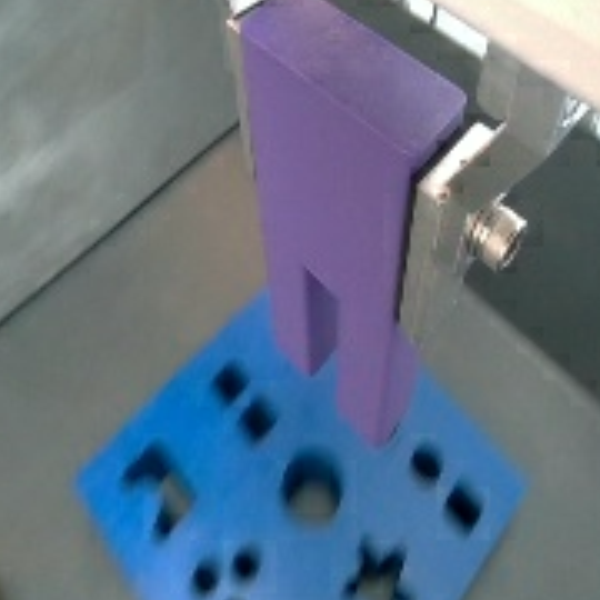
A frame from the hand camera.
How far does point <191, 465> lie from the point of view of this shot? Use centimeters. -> 36.8 cm
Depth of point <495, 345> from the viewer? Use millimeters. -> 465 mm
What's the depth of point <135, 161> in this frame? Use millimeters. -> 544 mm
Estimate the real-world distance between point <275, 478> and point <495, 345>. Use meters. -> 0.229 m
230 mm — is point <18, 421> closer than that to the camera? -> no
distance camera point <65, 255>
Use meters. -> 0.510 m
